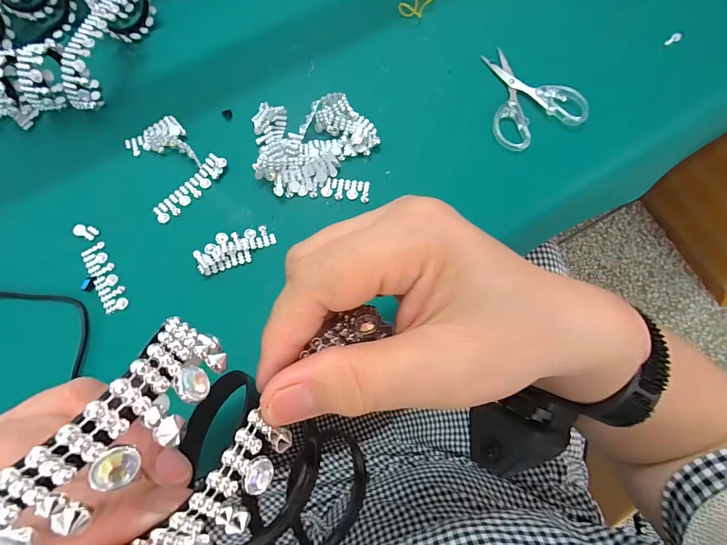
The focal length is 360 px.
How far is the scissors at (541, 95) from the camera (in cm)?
35.3
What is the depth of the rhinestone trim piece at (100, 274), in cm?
30.9
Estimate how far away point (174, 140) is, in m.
0.33
